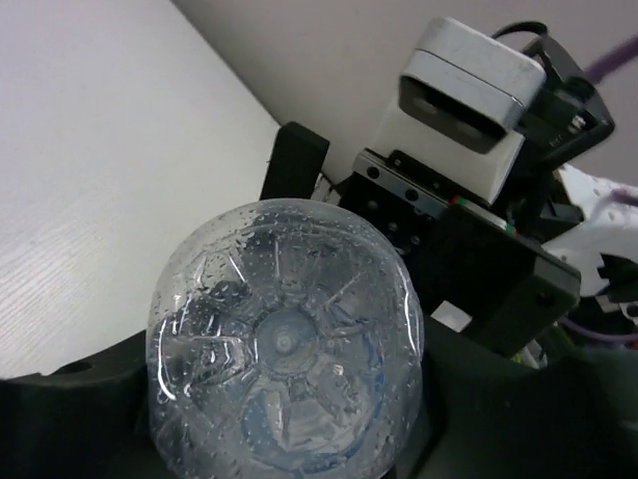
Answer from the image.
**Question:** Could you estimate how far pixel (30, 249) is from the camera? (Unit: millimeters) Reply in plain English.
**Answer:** The estimated depth of pixel (30, 249) from the camera is 344 mm.

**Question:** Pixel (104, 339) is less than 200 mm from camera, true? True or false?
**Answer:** False.

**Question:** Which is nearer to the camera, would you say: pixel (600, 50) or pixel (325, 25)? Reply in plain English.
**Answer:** From the camera's viewpoint, the closer of pixel (600, 50) and pixel (325, 25) is pixel (600, 50).

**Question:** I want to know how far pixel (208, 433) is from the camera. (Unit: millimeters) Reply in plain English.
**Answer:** As far as I can tell, pixel (208, 433) is 80 mm from the camera.

